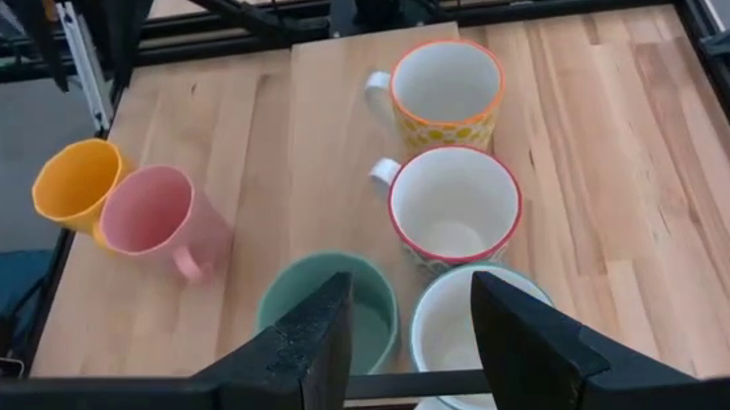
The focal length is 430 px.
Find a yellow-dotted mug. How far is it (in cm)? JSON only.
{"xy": [84, 172], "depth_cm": 42.5}
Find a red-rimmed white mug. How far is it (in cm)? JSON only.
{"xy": [451, 191], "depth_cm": 32.7}
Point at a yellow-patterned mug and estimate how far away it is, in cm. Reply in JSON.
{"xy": [434, 100], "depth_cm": 36.0}
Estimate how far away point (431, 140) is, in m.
0.322
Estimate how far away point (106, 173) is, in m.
0.431
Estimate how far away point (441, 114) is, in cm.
37.1
